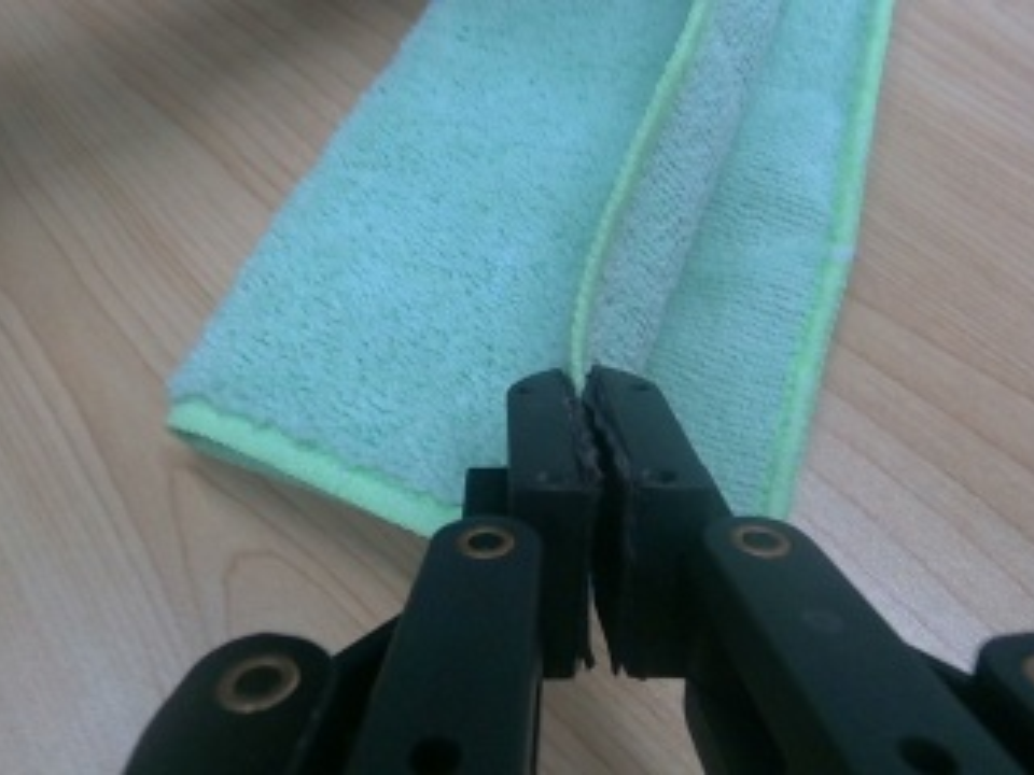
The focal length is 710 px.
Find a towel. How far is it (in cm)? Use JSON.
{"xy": [570, 205], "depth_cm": 16.8}
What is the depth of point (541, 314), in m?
0.16
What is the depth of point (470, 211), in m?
0.17
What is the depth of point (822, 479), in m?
0.14
